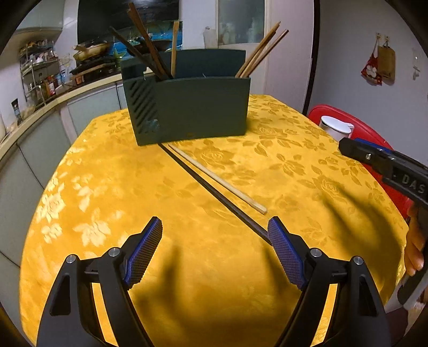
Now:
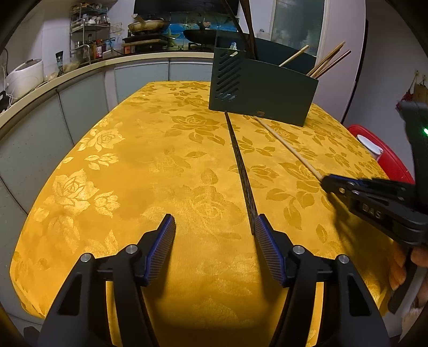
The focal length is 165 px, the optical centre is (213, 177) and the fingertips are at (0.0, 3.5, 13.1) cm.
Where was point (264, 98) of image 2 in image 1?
[189, 119]
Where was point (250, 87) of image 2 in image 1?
[170, 112]
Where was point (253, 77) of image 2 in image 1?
[169, 100]
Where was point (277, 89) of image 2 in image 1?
[201, 104]
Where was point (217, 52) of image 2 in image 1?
[126, 85]
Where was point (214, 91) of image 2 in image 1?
[135, 127]
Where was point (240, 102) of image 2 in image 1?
[167, 129]
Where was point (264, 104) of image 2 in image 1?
[193, 124]
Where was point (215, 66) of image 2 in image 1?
[128, 100]
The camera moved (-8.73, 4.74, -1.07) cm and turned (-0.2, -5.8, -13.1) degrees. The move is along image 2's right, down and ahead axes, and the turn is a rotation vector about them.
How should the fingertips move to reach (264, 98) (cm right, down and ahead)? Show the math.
Same point in image 1: (189, 119)
Lens distortion: too large to triangulate
Estimated depth ≈ 27.9 cm
Right of the camera ≈ 9.7 cm
Down from the camera ≈ -15.1 cm
Offset = (right, down, depth) − fingertips = (9.7, -15.1, 27.9) − (0.0, 3.5, 13.1) = (9.7, -18.6, 14.8) cm
Is that point where the fingertips would close? no
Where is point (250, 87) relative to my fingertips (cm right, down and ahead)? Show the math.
Same point in image 1: (170, 112)
Lens distortion: too large to triangulate
Estimated depth ≈ 26.7 cm
Right of the camera ≈ 6.9 cm
Down from the camera ≈ -16.5 cm
Offset = (right, down, depth) − fingertips = (6.9, -16.5, 26.7) − (0.0, 3.5, 13.1) = (6.9, -20.0, 13.6) cm
Is that point where the fingertips would close? no
